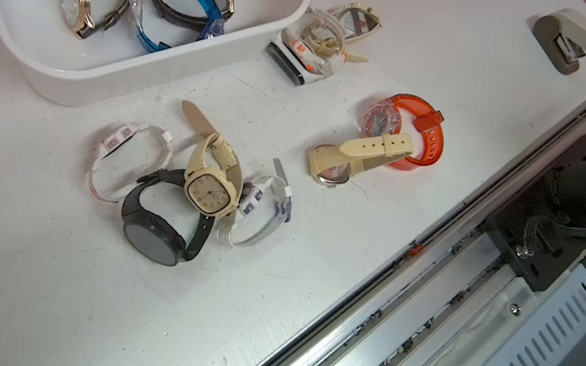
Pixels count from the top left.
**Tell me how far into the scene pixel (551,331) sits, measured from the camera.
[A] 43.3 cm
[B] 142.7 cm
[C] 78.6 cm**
[A]

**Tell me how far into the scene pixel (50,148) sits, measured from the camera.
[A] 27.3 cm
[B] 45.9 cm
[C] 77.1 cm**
[A]

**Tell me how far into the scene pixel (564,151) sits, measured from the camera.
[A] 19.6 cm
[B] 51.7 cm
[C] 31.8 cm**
[B]

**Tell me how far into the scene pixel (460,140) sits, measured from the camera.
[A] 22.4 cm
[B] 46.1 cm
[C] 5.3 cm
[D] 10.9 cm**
[B]

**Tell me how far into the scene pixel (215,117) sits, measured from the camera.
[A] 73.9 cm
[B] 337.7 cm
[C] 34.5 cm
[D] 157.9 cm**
[C]

